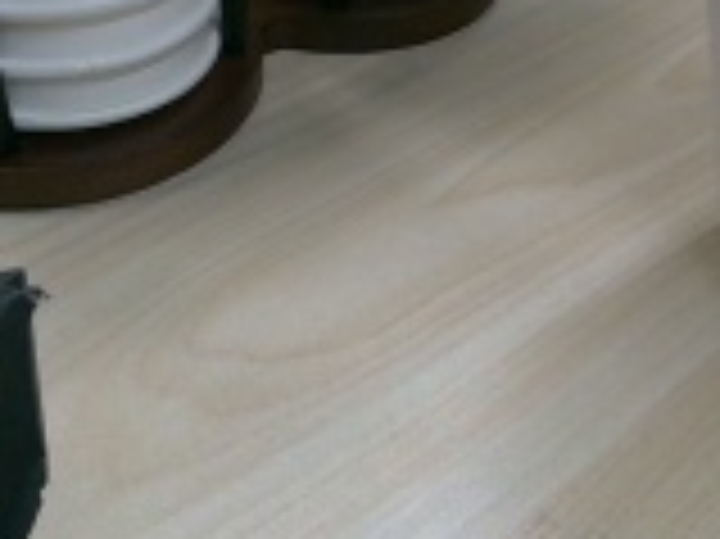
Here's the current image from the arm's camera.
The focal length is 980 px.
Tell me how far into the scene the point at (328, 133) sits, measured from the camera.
around 245 mm
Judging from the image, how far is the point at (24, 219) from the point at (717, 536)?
around 155 mm
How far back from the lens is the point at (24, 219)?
around 217 mm
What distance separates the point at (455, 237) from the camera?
around 219 mm
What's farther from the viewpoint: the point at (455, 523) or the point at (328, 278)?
the point at (328, 278)
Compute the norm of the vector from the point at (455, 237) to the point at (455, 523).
around 72 mm
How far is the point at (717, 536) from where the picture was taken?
around 168 mm
